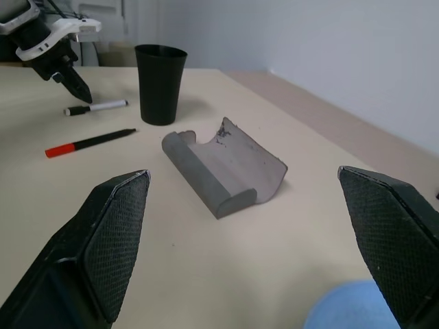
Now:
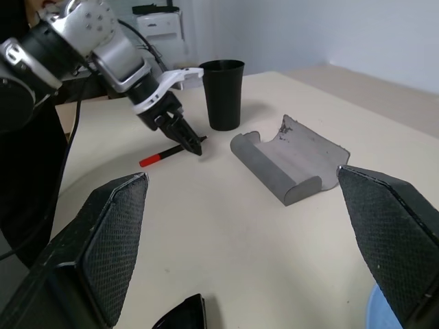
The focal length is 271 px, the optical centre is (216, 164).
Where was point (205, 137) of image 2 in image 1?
[134, 130]
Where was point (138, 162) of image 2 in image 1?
[45, 150]
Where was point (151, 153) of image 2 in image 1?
[62, 141]
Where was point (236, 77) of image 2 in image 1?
[176, 68]
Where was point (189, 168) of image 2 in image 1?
[110, 164]
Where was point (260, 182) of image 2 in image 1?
[191, 189]
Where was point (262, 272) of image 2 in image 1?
[185, 301]
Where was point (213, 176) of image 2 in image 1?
hidden
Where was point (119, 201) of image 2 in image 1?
on the gripper
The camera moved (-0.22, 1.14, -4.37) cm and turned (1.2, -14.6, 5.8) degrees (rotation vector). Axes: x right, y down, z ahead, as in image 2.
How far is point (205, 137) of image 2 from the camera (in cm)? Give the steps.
Same point in image 1: (134, 130)
Lens distortion: small
With the camera's turn undone = (134, 130) rotated by (-1.2, 14.6, -5.8) degrees = (203, 142)
Disparity in y = 142 - 137 = 5 px, too small to triangulate
Estimated depth ≈ 48.6 cm
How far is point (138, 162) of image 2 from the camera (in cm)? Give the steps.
Same point in image 1: (45, 150)
Lens distortion: small
With the camera's turn undone = (45, 150) rotated by (-1.2, 14.6, -5.8) degrees = (130, 169)
Disparity in x = 130 - 138 = -8 px, too small to triangulate
Estimated depth ≈ 44.3 cm
